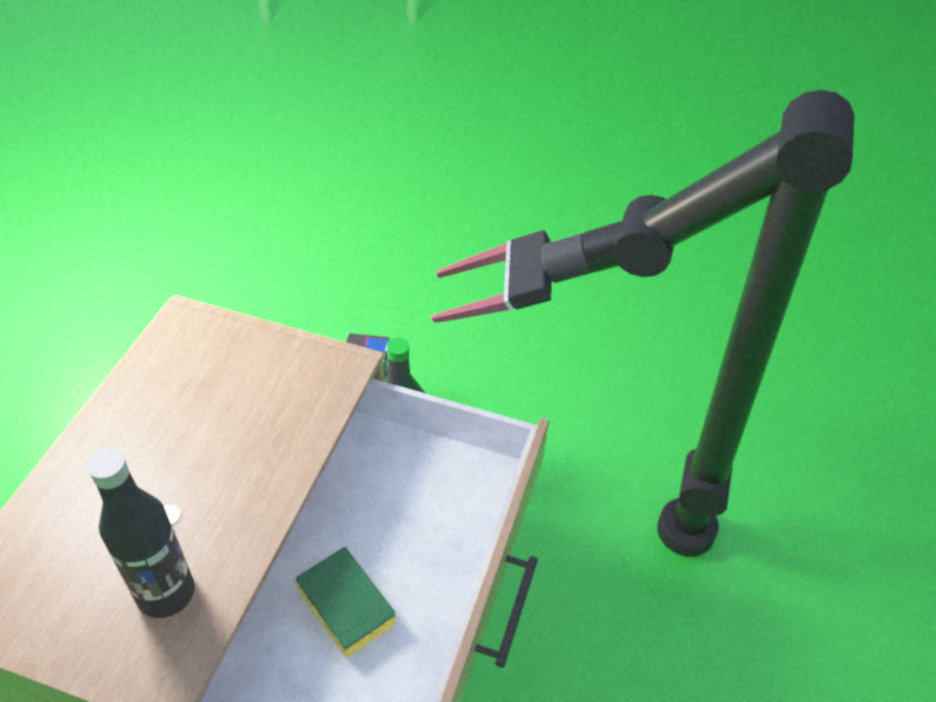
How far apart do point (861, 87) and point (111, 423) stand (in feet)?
6.415

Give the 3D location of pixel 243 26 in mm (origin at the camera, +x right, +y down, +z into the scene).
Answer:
(-577, -833, 2318)

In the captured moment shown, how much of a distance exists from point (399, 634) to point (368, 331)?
2.335ft

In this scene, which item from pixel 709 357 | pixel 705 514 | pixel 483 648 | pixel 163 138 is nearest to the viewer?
pixel 483 648

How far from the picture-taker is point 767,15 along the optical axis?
2.454 meters

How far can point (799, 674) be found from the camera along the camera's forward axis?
1.229 metres

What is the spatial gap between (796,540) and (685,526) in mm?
189

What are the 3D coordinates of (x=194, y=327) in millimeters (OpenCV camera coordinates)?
(-357, -31, 1178)

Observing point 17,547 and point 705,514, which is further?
point 705,514

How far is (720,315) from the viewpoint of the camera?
5.518ft

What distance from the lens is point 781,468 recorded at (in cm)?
145.5

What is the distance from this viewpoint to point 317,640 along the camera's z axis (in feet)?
3.300

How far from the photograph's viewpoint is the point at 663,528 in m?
1.337

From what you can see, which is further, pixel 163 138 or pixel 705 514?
pixel 163 138

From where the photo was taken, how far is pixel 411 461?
1.170 m

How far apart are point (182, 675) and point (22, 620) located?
0.178 m

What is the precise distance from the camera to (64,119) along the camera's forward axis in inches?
79.65
